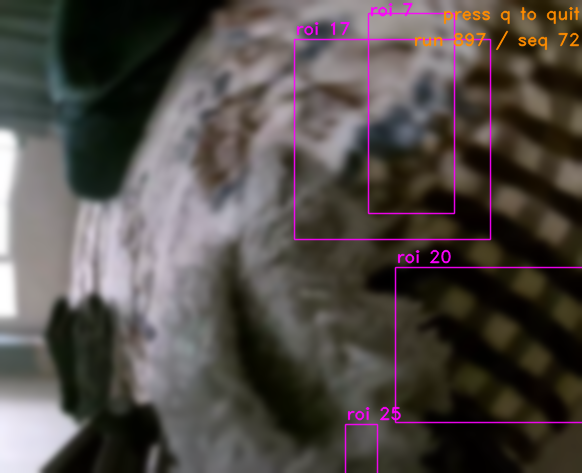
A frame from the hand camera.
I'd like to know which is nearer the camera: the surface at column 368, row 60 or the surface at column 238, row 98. The surface at column 368, row 60.
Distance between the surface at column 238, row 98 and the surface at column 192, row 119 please Approx. 4.5 inches.
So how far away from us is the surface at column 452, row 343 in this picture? Approx. 6.0 inches.
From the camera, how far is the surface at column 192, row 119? Approx. 16.6 inches.
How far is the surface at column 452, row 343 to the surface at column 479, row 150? Approx. 5.1 inches.
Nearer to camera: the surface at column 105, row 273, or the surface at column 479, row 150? The surface at column 479, row 150.
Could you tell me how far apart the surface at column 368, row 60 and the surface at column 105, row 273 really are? Approx. 29.3 inches.
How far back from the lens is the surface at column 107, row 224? Approx. 26.6 inches.
